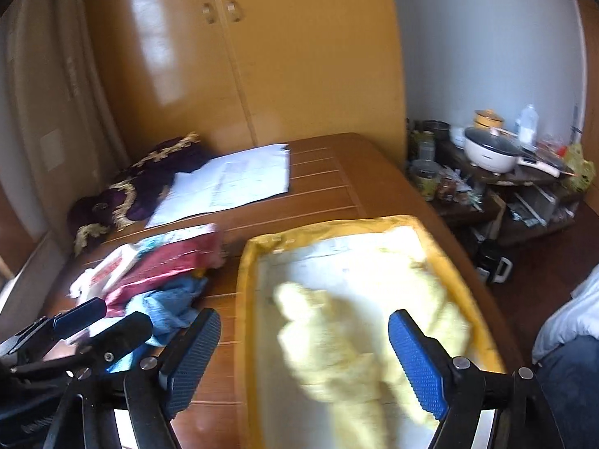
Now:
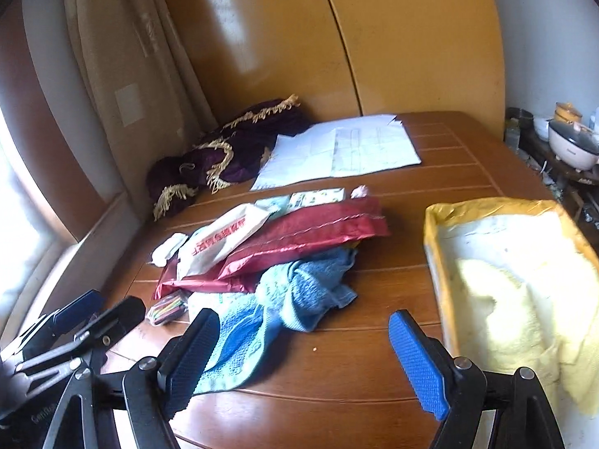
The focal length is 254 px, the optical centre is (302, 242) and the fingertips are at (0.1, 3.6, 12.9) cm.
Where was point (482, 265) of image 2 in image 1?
[293, 288]
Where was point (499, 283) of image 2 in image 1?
[299, 306]
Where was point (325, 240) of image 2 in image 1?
[162, 274]
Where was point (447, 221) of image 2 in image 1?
[274, 249]
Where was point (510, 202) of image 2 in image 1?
[348, 223]
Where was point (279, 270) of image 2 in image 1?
[138, 298]
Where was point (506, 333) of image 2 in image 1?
[298, 352]
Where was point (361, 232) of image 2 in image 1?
[186, 266]
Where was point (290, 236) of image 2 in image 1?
[146, 270]
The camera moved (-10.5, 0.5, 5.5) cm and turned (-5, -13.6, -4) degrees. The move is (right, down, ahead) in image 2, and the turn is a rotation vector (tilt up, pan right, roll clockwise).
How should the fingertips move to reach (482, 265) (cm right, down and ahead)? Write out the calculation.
Match in image 1: (293, 288)
Lens distortion: too large to triangulate
Depth: about 17.1 cm
Right of the camera: about 15.0 cm
Down from the camera: about 1.9 cm
Offset = (right, down, depth) - fingertips = (15.0, 1.9, 17.1) - (0.1, 3.6, 12.9) = (14.9, -1.7, 4.2) cm
Between the fingers? no
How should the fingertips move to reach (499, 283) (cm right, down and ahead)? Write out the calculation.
Match in image 1: (299, 306)
Lens distortion: too large to triangulate
Depth: about 14.7 cm
Right of the camera: about 14.9 cm
Down from the camera: about 3.1 cm
Offset = (right, down, depth) - fingertips = (14.9, 3.1, 14.7) - (0.1, 3.6, 12.9) = (14.8, -0.5, 1.8) cm
Between the fingers? no
